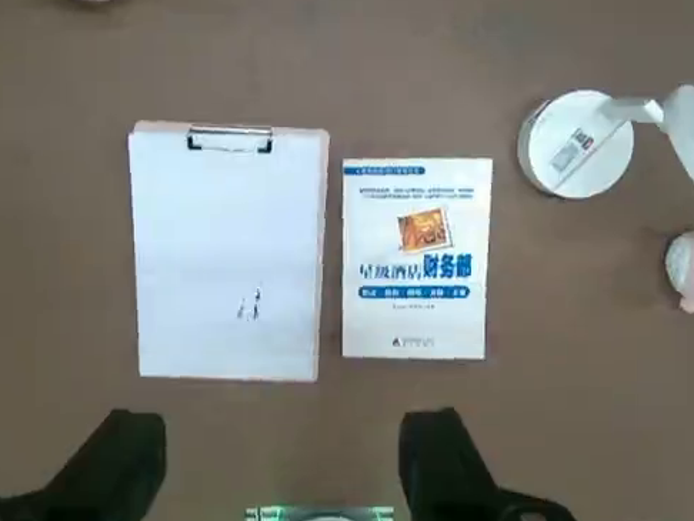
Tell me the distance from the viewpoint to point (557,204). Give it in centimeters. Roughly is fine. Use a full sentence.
Relative to the camera, point (557,204) sits at a depth of 66 cm.
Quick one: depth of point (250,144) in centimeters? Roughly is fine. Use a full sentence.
In this image, the depth of point (250,144) is roughly 62 cm.
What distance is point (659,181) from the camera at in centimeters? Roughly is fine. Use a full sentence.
Point (659,181) has a depth from the camera of 66 cm.
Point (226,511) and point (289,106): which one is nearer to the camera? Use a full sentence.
Comparing point (226,511) and point (289,106), the smaller distance from the camera belongs to point (289,106).
